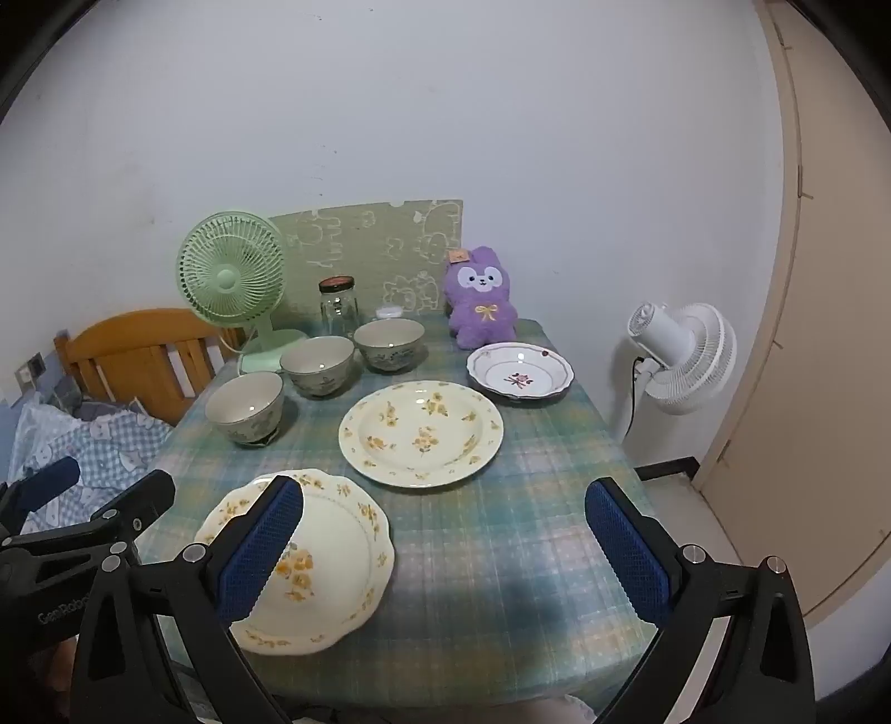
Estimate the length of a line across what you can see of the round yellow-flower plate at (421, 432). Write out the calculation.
True size ≈ 20.7 cm
Edges: (338, 434), (503, 434)
Apparent size = 503 - 338 = 165 px
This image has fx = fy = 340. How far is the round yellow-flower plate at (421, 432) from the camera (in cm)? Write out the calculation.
Distance = focal length × true size / apparent size = 340 × 20.7 / 165 = 42.7 cm
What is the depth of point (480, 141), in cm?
59.0
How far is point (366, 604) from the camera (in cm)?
23.4
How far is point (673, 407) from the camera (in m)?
0.663
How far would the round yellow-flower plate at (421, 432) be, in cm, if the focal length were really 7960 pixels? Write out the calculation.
Distance = focal length × true size / apparent size = 7960 × 20.7 / 165 = 998.6 cm
